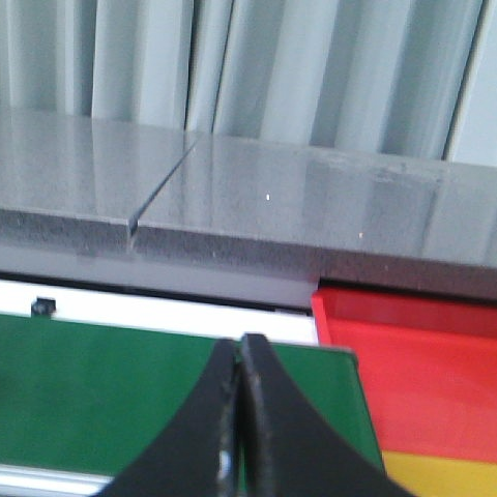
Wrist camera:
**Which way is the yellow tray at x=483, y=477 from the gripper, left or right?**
Right.

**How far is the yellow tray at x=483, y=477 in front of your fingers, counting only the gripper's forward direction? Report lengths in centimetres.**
Around 17.6 centimeters.

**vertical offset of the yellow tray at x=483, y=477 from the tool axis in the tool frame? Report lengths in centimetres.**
21.3 centimeters down.

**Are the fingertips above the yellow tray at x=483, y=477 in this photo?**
Yes.

